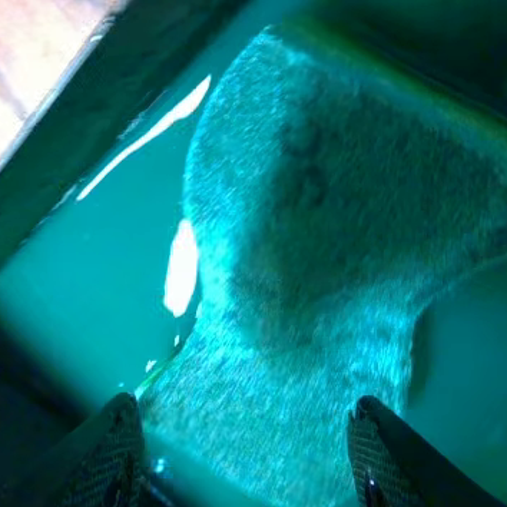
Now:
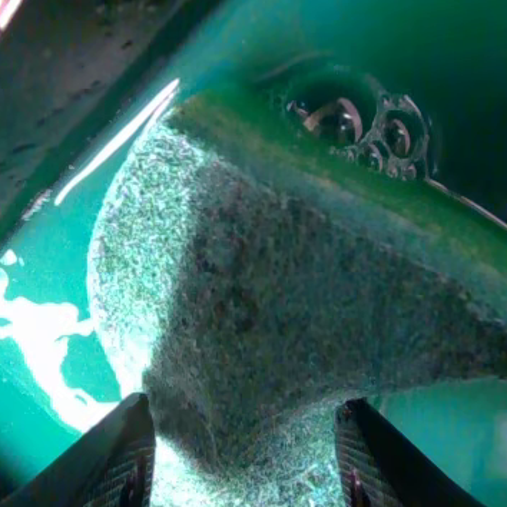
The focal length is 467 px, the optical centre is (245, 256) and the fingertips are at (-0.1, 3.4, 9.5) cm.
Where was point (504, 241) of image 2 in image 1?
out of view
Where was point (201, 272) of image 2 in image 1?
[284, 156]
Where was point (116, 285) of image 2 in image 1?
[211, 177]
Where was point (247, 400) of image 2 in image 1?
[313, 271]
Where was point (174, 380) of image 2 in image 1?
[251, 260]
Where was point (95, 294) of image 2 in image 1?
[191, 189]
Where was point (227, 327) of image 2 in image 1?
[301, 203]
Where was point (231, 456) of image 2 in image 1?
[291, 330]
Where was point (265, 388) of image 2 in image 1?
[329, 260]
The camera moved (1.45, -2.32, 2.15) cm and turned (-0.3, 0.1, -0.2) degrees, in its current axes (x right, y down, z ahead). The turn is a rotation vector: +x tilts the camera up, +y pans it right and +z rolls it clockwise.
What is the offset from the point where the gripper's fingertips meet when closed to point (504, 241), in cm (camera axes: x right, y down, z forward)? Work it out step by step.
Match in image 1: out of view, so can't triangulate
Depth ≈ 7.8 cm
Right of the camera = (x - centre x) × depth / focal length = (504 - 245) × 7.8 / 467 = 4.3 cm
Down from the camera = (y - centre y) × depth / focal length = (241 - 256) × 7.8 / 467 = -0.3 cm
Offset = (right, down, depth) - fingertips = (4.3, -0.3, 7.8) - (-0.1, 3.4, 9.5) = (4.4, -3.7, -1.7) cm
Between the fingers? no
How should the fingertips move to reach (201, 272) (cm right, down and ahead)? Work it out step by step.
Match in image 1: (284, 156)
Lens distortion: small
With the camera's turn undone = (284, 156) rotated by (0.3, -0.1, 0.2) degrees = (284, 154)
Shift in y = 154 - 272 = -118 px
Pixels from centre = 154 - 256 = -102 px
Depth = (focal length × move down - pixels from centre × move ahead) / shift = (467 × (-2.32) - (-102) × 2.15) / (-118) = (-1083.44 - (-219.3)) / (-118) = -864.14 / (-118) = 7.3 cm
Right of the camera = (x - centre x) × depth / focal length = (201 - 245) × 7.3 / 467 = -0.7 cm
Down from the camera = (y - centre y) × depth / focal length = (272 - 256) × 7.3 / 467 = 0.3 cm
Offset = (right, down, depth) - fingertips = (-0.7, 0.3, 7.3) - (-0.1, 3.4, 9.5) = (-0.6, -3.1, -2.2) cm
Between the fingers? no
